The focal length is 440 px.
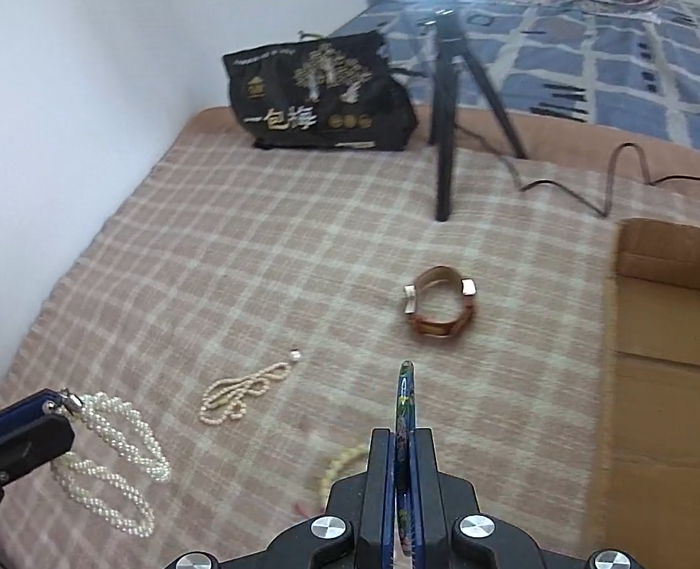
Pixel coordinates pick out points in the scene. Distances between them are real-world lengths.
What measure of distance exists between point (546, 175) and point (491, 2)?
0.750 m

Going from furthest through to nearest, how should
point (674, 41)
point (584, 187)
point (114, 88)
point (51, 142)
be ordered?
point (674, 41) > point (114, 88) > point (51, 142) > point (584, 187)

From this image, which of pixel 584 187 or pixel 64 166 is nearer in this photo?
pixel 584 187

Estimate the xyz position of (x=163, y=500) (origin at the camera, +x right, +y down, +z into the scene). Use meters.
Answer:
(-0.161, 0.173, 0.307)

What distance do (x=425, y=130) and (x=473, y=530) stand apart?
20.30 inches

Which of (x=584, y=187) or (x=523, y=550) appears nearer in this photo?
(x=523, y=550)

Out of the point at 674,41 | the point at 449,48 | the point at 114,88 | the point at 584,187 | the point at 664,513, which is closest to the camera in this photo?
the point at 664,513

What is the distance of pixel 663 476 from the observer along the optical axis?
212 mm

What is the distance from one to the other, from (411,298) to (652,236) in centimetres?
20.2

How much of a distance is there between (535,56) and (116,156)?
710 millimetres

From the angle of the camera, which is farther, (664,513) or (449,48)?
(449,48)

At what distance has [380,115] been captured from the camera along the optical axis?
47.2 cm

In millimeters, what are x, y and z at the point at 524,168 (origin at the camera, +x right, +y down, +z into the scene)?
(184, -130, 433)

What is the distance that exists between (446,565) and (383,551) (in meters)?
0.012

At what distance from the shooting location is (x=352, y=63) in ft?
1.458

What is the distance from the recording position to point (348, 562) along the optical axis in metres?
0.069

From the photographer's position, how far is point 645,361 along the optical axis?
26.5 cm

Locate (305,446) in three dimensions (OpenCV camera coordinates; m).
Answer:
(-0.035, 0.119, 0.305)

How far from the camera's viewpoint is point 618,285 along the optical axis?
0.311m

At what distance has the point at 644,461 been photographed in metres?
0.223

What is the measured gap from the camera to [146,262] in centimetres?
49.5

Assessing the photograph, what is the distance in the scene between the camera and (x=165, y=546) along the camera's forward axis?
282 mm

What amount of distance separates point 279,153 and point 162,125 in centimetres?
25.2
